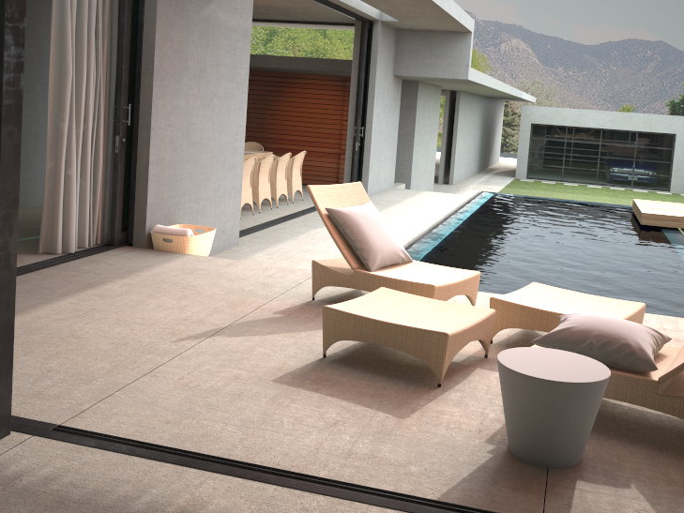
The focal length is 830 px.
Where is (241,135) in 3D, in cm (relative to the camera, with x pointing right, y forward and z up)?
(-114, 933, 137)

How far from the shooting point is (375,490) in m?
3.19

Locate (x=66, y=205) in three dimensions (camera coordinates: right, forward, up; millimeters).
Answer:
(-2302, 6911, 425)

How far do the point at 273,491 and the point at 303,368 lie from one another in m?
1.48

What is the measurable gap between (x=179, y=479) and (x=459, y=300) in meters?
3.61

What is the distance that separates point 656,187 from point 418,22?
1869cm

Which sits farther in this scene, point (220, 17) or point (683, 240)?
point (683, 240)

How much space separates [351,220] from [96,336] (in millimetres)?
1979

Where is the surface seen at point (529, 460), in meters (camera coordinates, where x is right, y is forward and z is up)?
(0.78, 3.57, -0.85)

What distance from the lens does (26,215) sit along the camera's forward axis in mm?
8753

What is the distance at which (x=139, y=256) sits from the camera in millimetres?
7166

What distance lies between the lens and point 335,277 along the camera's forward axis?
19.4 feet

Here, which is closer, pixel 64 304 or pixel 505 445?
pixel 505 445

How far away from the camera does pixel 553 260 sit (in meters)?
10.2

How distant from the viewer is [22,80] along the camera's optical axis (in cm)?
316

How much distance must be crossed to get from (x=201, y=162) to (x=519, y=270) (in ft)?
12.3

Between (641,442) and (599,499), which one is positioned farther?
(641,442)

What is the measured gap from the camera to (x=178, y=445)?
137 inches

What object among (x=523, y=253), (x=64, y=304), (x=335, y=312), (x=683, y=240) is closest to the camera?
(x=335, y=312)

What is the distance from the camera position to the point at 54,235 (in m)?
6.87

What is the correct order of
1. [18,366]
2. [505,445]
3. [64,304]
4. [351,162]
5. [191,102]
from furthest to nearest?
[351,162]
[191,102]
[64,304]
[18,366]
[505,445]

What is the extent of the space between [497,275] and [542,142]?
76.3 feet

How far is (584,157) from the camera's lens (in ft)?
101
